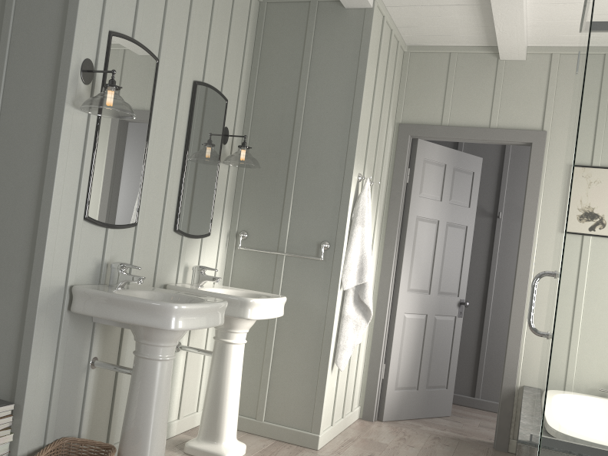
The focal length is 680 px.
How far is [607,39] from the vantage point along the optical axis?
6.57 feet

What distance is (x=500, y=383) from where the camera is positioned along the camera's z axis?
19.7 ft

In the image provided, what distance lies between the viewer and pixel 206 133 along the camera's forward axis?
3.86 meters

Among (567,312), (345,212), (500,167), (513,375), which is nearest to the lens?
(567,312)

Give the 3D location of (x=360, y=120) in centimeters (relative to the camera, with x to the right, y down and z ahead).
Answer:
(34, -65, 414)

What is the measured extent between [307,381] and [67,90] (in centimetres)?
229

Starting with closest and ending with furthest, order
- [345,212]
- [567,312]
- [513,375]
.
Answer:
[567,312] → [345,212] → [513,375]

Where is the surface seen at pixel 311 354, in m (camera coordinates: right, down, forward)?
(0.04, 0.77, 4.14)

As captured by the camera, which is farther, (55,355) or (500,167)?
(500,167)

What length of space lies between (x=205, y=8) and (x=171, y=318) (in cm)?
189

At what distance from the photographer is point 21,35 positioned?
2795mm

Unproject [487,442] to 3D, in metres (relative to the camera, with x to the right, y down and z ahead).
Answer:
(1.28, 1.51, 4.90)

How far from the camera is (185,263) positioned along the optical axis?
12.6ft

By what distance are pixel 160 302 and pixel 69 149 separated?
2.46ft

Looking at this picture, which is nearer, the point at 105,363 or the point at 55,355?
the point at 55,355

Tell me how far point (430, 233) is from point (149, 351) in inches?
115

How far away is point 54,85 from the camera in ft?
8.93

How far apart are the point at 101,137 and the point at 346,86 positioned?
1.77m

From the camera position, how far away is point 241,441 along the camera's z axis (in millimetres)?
4006

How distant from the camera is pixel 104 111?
112 inches

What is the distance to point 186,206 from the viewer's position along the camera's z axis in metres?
3.72

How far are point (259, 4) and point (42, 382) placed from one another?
2.78 meters

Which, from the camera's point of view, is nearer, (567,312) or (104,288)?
(567,312)
